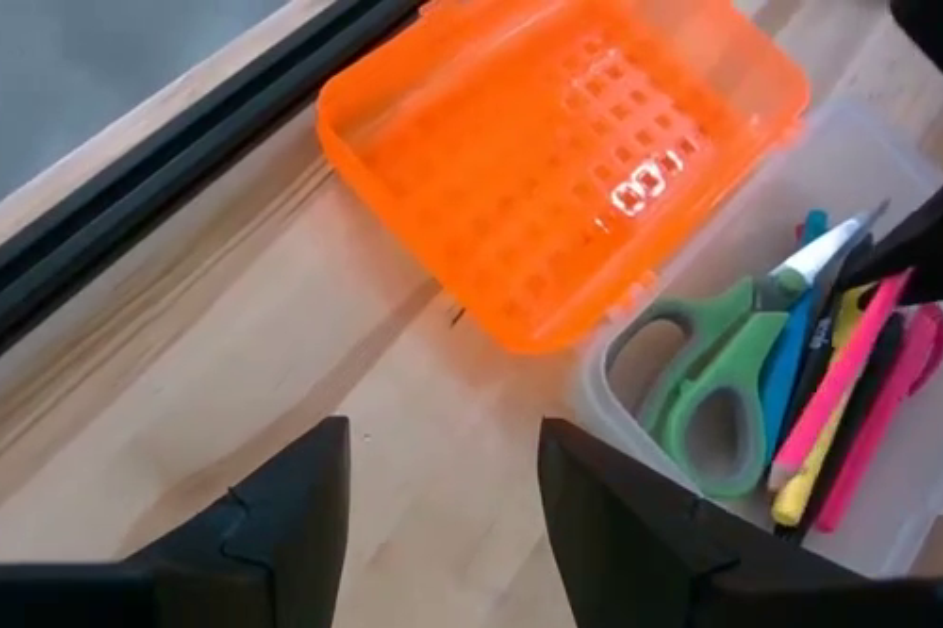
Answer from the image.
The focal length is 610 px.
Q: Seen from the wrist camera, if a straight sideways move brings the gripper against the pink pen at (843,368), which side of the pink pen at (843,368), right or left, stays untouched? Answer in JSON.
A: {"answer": "right"}
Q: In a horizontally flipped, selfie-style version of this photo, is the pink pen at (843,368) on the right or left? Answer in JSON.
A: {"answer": "left"}
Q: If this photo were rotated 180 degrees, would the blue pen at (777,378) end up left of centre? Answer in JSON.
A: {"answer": "yes"}
